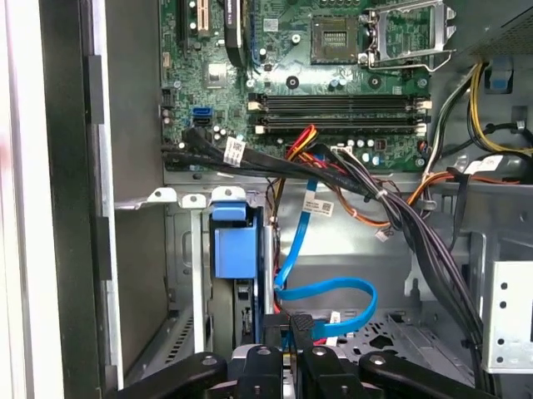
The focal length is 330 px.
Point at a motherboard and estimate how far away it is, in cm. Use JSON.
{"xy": [256, 71], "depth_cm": 30.0}
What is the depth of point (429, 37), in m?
0.293
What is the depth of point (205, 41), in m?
0.298
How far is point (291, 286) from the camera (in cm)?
33.3
